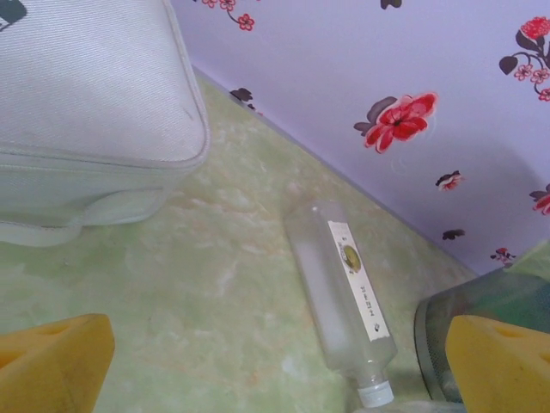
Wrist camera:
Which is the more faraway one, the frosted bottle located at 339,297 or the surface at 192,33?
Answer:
surface at 192,33
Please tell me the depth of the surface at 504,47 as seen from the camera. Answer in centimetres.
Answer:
41.2
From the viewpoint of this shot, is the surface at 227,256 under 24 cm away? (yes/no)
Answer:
No.
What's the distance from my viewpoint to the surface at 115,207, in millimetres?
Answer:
238
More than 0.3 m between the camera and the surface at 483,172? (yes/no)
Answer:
Yes.
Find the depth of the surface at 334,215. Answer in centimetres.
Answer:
37.3
